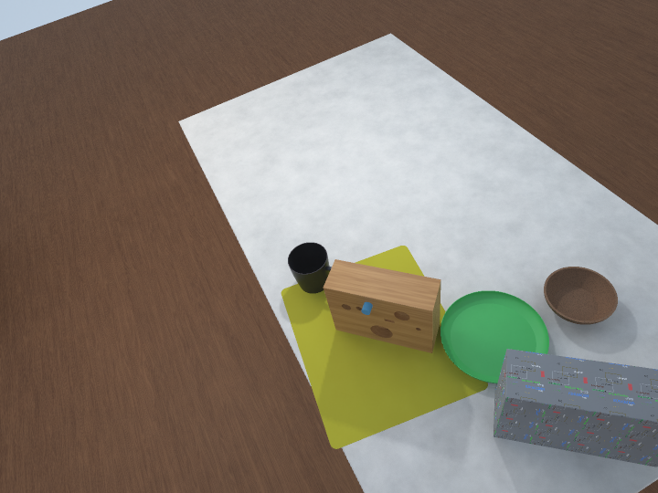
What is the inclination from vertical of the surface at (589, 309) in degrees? 90°
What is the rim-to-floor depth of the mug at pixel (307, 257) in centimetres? 7.6 cm
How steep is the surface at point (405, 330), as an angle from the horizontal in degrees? 90°
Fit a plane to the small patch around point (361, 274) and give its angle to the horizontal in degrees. 0°
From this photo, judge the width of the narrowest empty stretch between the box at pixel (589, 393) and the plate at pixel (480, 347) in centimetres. 1.1 cm
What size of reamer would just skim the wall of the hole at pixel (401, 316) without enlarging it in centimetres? 2.9 cm
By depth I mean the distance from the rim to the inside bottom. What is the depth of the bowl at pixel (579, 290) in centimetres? 3.5 cm
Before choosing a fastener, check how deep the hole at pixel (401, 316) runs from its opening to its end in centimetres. 1.0 cm
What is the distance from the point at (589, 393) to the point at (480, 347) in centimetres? 26.0 cm
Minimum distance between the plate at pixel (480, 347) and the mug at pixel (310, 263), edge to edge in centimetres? 22.4 cm
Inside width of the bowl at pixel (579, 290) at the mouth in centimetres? 11.9 cm
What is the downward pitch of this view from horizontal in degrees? 50°
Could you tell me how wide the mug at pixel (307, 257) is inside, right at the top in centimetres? 8.2 cm
